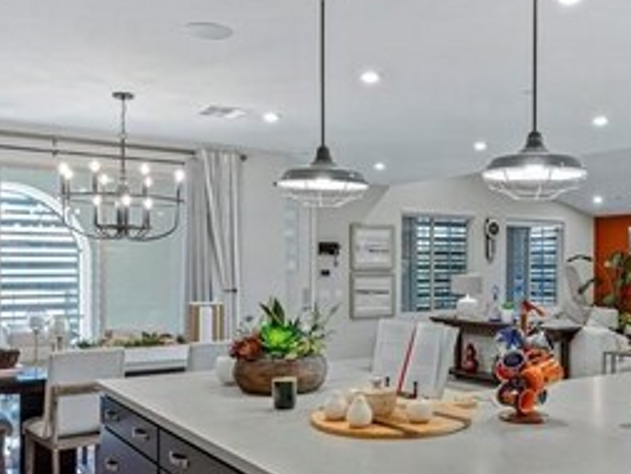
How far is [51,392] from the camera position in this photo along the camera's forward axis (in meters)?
4.37

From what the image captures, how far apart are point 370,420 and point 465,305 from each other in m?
6.54

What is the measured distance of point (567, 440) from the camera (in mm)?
2199

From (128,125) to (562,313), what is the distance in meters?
5.15

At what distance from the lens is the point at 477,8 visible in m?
3.38

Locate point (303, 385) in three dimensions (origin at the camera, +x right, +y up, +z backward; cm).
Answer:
(-4, -63, -312)

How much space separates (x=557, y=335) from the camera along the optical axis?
7.38 metres

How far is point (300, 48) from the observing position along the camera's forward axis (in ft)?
13.5

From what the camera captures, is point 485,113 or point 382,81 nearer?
point 382,81

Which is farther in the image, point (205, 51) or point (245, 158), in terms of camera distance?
point (245, 158)

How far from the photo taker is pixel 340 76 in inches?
184

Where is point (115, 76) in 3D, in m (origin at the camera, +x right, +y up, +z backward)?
(-1.24, 1.02, -4.86)

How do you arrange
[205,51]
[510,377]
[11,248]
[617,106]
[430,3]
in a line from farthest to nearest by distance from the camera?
[11,248]
[617,106]
[205,51]
[430,3]
[510,377]

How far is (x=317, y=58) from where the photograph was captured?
4306 millimetres

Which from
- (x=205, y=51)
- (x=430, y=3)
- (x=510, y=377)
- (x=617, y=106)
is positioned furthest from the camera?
(x=617, y=106)

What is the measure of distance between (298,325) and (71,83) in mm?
2786

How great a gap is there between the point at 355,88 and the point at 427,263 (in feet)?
24.1

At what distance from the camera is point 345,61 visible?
4332 mm

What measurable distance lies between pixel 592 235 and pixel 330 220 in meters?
5.51

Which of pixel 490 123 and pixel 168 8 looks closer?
pixel 168 8

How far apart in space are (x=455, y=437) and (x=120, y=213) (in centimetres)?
373

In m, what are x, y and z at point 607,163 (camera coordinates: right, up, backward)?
(4.14, 1.04, -10.01)

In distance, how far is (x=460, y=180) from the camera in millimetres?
12080
